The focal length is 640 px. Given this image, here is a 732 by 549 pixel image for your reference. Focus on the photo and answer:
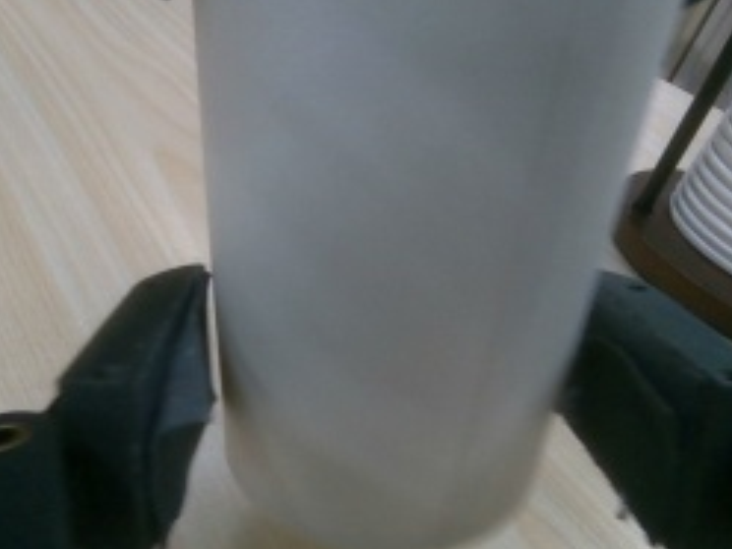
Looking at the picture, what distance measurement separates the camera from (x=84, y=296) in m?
0.162

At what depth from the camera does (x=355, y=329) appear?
0.217 ft

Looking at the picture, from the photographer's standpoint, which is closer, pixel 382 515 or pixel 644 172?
pixel 382 515

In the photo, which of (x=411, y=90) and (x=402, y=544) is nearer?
(x=411, y=90)

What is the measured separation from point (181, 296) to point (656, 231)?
0.201 meters

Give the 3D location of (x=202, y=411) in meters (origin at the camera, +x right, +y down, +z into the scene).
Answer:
(-0.019, 0.016, 0.074)

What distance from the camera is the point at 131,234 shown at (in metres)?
0.184

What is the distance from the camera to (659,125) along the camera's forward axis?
13.75 inches

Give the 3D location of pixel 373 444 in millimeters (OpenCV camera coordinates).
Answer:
(1, 19, 73)

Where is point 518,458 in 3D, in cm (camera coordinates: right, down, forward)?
(1.9, 2.4, 8.4)

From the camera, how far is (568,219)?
63 mm

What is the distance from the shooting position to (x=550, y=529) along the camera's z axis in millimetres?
147

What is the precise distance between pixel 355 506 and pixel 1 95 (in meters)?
0.211

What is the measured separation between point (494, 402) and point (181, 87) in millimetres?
222

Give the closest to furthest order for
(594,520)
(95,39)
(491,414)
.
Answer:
(491,414), (594,520), (95,39)

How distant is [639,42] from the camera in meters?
0.055

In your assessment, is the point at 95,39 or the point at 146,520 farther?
the point at 95,39

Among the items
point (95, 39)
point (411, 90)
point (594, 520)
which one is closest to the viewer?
point (411, 90)

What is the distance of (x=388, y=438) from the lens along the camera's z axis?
0.239 feet

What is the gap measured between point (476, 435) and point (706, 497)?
0.95 inches

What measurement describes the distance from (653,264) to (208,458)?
16.8cm

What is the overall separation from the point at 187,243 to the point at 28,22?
0.157m

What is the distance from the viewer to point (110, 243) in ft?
0.586
